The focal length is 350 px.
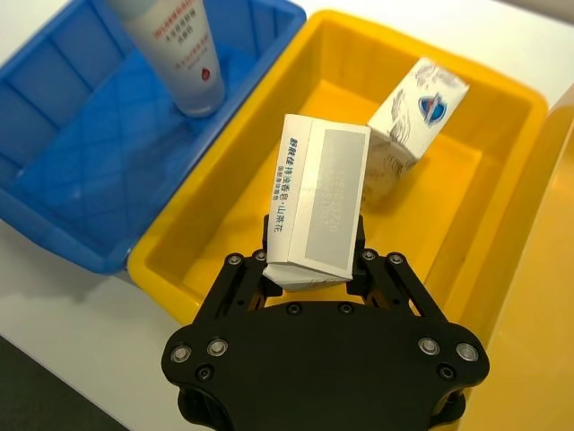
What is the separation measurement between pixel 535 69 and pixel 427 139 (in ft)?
0.74

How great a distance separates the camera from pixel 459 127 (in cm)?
27.6

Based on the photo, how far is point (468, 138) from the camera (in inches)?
11.01

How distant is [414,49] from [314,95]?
0.09 meters

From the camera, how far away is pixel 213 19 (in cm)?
32.2

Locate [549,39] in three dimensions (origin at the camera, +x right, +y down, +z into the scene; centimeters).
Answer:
(24.4, -16.2, 32.7)

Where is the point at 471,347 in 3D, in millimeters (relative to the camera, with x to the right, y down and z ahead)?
(56, 41, 108)

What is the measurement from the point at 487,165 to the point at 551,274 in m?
0.09

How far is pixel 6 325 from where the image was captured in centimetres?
26.8

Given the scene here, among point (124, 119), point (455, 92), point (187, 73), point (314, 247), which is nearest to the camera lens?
point (314, 247)

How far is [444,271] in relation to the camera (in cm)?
23.1

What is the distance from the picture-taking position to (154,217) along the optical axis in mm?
211

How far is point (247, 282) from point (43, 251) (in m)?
0.23

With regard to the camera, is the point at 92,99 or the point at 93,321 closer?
the point at 93,321

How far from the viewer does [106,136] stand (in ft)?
1.05

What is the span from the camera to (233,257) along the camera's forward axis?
163 millimetres

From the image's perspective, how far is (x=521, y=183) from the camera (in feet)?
0.69

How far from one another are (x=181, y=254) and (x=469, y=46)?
0.32 meters

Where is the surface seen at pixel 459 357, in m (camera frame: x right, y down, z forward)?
(0.051, 0.043, 0.104)

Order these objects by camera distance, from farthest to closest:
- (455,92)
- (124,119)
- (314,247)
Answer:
(124,119), (455,92), (314,247)

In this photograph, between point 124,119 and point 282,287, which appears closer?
point 282,287

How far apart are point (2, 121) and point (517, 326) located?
1.388ft

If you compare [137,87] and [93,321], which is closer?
[93,321]
